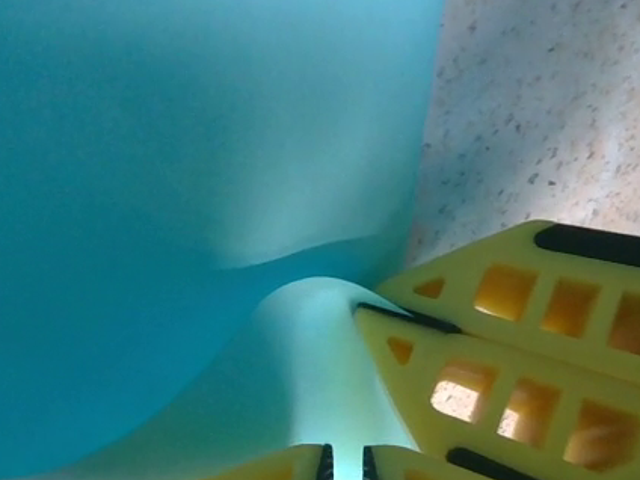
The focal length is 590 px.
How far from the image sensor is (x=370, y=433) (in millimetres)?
142

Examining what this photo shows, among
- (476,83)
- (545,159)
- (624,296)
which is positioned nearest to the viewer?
(624,296)

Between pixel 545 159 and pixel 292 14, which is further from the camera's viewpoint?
pixel 545 159

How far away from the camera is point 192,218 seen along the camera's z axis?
8.8 centimetres

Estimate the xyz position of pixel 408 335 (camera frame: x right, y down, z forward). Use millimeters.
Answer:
(17, 18, 111)

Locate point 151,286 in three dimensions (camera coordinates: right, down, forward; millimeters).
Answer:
(-25, 7, 88)

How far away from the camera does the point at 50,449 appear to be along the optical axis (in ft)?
0.29

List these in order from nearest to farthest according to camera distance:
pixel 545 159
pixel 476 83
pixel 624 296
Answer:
pixel 624 296
pixel 476 83
pixel 545 159

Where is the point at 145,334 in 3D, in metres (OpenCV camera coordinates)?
(-0.027, 0.015, 0.091)

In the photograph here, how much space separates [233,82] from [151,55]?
1.3 cm

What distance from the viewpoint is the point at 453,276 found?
0.11 m

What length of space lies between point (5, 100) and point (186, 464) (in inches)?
2.76

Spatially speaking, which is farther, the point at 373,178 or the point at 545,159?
the point at 545,159

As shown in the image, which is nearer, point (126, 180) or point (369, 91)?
point (126, 180)

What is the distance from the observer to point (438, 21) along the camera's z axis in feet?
0.35

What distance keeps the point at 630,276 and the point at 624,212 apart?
13.2 centimetres

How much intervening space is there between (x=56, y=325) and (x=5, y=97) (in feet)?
0.10

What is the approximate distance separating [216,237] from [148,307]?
0.58 inches

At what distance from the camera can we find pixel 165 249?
0.287ft

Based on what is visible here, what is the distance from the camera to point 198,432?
0.347ft

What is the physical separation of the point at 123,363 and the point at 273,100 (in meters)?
0.05

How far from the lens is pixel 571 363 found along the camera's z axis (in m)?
0.10

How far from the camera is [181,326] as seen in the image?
0.10 meters
